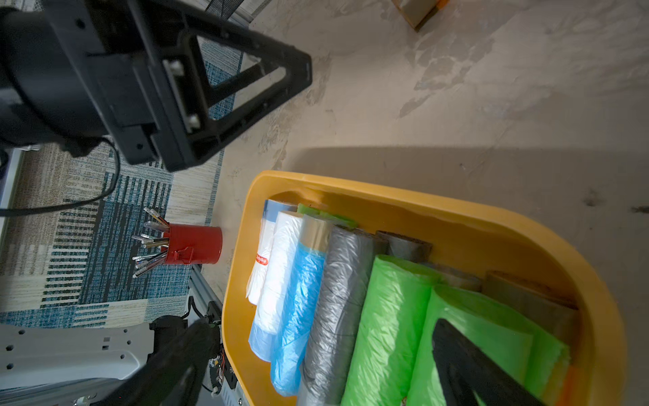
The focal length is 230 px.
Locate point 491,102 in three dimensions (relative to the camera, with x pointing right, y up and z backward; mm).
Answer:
(145, 78, -192)

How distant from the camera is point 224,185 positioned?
637mm

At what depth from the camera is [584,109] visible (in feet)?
0.498

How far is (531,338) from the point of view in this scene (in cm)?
10.4

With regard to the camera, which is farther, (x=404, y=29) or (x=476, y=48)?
(x=404, y=29)

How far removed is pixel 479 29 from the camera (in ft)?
0.681

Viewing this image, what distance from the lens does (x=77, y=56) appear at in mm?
96

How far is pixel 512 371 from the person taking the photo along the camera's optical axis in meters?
0.104

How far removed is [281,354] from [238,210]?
38.9 centimetres

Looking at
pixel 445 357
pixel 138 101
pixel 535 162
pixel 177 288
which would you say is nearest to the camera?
pixel 445 357

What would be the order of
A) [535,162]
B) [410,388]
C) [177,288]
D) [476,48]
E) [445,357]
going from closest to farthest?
[445,357] < [410,388] < [535,162] < [476,48] < [177,288]

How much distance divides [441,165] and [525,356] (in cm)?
14.9

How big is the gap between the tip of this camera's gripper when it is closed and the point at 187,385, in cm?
5.2

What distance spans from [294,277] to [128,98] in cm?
17.1

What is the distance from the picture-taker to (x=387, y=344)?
14.2cm

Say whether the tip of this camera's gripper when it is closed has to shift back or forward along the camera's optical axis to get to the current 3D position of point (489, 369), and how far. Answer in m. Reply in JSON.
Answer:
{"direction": "back", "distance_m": 0.028}

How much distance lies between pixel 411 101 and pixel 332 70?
0.164 meters

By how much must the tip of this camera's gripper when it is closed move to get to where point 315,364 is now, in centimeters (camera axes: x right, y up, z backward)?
(-0.4, -6.7, -8.1)

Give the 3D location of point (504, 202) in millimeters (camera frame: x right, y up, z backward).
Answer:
(143, -1, -175)

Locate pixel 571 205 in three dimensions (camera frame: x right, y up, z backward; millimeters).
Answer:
(166, -3, -150)

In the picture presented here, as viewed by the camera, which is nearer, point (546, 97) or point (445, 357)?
point (445, 357)

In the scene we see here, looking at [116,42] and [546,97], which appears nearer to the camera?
[116,42]

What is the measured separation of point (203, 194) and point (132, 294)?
32.7 centimetres

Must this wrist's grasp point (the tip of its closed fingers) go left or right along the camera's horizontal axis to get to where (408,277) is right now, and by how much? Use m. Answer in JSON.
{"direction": "right", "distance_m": 0.054}

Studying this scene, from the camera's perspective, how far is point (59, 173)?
0.527 meters

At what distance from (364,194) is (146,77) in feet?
0.495

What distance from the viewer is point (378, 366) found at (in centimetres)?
14.4
